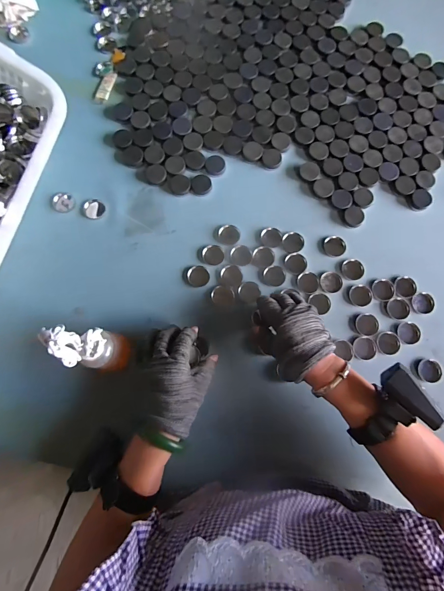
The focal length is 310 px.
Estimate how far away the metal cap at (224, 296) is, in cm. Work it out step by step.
Edge pixels: (210, 296), (234, 296)
True size ~ 3.7 cm
Size in pixels = 234 - 210 = 24 px
Depth = focal length * true size / size in pixels = 310 * 3.7 / 24 = 47.8 cm
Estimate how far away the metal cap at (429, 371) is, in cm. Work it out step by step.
Edge pixels: (417, 371), (442, 371)
True size ~ 3.8 cm
Size in pixels = 442 - 417 = 25 px
Depth = focal length * true size / size in pixels = 310 * 3.8 / 25 = 47.1 cm
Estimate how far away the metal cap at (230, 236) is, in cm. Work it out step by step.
Edge pixels: (216, 235), (240, 235)
True size ~ 3.8 cm
Size in pixels = 240 - 216 = 24 px
Depth = focal length * true size / size in pixels = 310 * 3.8 / 24 = 49.1 cm
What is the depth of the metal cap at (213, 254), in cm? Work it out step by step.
Edge pixels: (201, 255), (224, 255)
True size ~ 3.7 cm
Size in pixels = 224 - 201 = 23 px
Depth = focal length * true size / size in pixels = 310 * 3.7 / 23 = 49.9 cm
